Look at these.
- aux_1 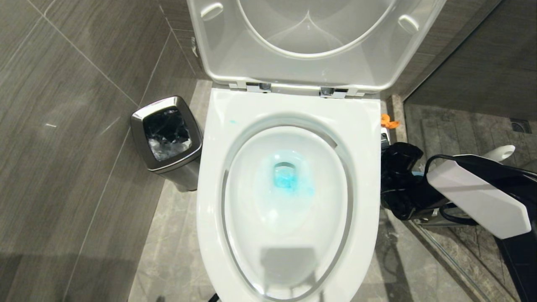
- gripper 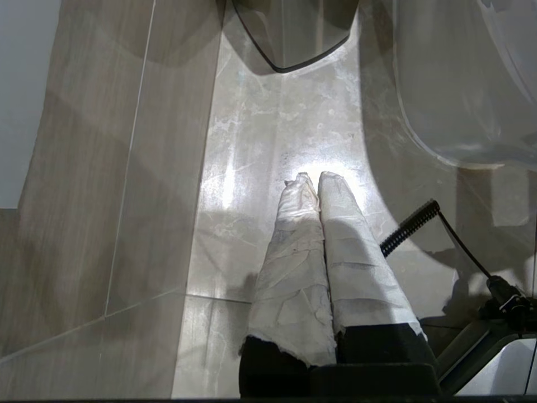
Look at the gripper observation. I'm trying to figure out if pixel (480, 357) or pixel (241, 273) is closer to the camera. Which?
pixel (480, 357)

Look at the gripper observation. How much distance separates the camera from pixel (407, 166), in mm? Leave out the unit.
686

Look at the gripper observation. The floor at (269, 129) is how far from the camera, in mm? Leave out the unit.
701

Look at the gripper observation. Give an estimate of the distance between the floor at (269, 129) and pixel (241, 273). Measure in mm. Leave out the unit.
277

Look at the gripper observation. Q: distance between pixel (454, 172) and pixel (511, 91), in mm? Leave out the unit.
352

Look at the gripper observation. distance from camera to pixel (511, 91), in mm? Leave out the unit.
354

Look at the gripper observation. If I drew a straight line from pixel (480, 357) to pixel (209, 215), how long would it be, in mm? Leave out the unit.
472

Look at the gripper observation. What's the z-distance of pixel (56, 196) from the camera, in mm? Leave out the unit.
300

